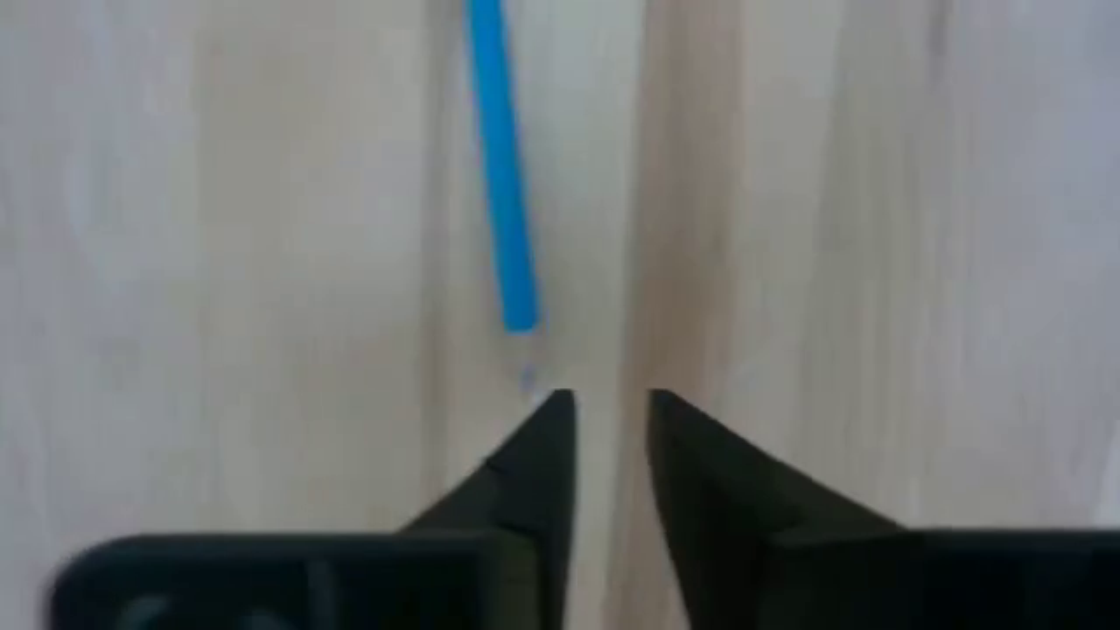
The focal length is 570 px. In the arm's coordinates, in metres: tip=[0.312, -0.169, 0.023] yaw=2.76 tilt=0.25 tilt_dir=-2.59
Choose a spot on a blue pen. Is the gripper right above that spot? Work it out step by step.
Blue pen: at (515, 270)
Spot straight below the gripper: (589, 381)
Offset right in the picture ≈ -0.017 m
Offset up in the picture ≈ 0.027 m
Picture right, in the arm's axes = (cos(yaw), sin(yaw)) = (cos(2.76), sin(2.76)) = (-0.928, 0.372)
Picture up, in the arm's axes = (-sin(yaw), cos(yaw)) = (-0.372, -0.928)
Move = offset right · picture right + offset up · picture up = -0.017 · (-0.928, 0.372) + 0.027 · (-0.372, -0.928) = (0.006, -0.031) m
New position = tip + move = (0.312, -0.169) + (0.006, -0.031) = (0.318, -0.200) m
Length of the move = √(0.006² + (-0.031)²) = 0.032 m
Lined up (within 0.02 m)? 0.032 ≥ 0.02, so no
